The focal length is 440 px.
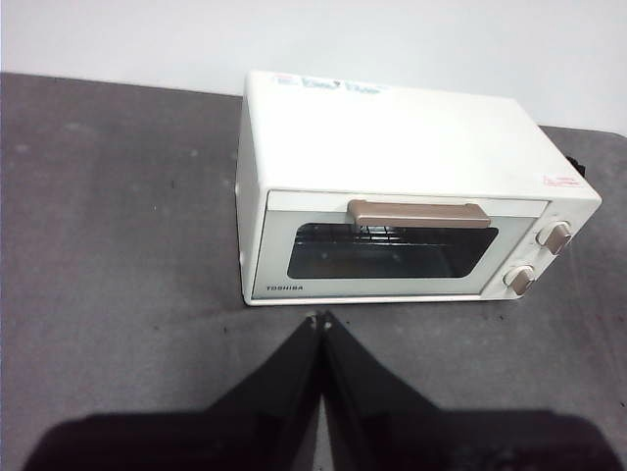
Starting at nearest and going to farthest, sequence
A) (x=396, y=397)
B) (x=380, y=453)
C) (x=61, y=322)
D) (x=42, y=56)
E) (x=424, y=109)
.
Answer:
(x=380, y=453), (x=396, y=397), (x=61, y=322), (x=424, y=109), (x=42, y=56)

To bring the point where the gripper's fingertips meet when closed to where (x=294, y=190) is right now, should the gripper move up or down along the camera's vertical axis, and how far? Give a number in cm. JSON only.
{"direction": "up", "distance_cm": 6.8}

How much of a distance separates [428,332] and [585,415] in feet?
0.65

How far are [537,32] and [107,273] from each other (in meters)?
0.87

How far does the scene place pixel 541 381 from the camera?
538 millimetres

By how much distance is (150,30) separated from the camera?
75.4 centimetres

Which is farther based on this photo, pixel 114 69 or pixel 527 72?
pixel 527 72

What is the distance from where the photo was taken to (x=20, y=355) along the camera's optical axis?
1.423ft

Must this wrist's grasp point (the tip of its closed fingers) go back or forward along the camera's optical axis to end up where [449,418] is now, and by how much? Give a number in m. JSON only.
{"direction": "back", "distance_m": 0.067}

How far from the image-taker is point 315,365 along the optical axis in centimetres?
10.6

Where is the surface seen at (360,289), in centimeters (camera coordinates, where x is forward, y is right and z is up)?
(51.9, 4.6, -6.3)

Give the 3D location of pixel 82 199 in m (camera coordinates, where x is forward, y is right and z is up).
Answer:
(0.590, -0.314, 0.048)

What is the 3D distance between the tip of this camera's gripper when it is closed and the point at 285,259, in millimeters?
331

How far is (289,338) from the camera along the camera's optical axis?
10.9 cm

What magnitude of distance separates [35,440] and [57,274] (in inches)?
7.27

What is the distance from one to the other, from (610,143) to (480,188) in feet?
2.65

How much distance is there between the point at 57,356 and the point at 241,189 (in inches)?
10.11

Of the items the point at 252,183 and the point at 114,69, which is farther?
the point at 114,69

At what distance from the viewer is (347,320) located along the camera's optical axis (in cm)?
54.4

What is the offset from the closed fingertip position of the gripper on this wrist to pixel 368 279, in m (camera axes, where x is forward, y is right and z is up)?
(0.382, 0.053, -0.019)

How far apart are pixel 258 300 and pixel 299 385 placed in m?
0.42

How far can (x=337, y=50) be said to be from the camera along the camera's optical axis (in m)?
0.83

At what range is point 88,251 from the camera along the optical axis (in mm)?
535

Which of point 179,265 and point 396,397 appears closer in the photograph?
point 396,397

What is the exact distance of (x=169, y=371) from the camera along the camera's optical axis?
0.45 metres

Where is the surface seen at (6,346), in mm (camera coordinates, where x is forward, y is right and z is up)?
(437, -309, -109)

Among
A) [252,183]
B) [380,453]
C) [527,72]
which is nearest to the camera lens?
[380,453]
